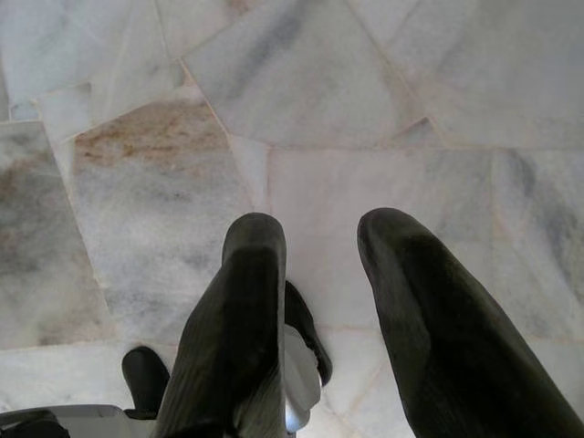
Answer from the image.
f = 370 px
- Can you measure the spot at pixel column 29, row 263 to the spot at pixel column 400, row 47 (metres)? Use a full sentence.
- The direct distance between the spot at pixel column 29, row 263 and the spot at pixel column 400, row 47 works out to 0.766 m.
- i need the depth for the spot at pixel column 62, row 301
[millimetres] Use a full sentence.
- Along the camera's viewing axis, the spot at pixel column 62, row 301 is 650 mm out.
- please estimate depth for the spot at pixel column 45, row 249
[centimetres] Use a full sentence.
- From the viewpoint of this photo, the spot at pixel column 45, row 249 is 65.7 cm away.
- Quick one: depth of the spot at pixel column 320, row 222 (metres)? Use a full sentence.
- Relative to the camera, the spot at pixel column 320, row 222 sits at a depth of 0.627 m.
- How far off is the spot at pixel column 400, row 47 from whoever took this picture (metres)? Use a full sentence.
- The estimated depth of the spot at pixel column 400, row 47 from the camera is 0.636 m.
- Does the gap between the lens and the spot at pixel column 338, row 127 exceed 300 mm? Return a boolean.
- True
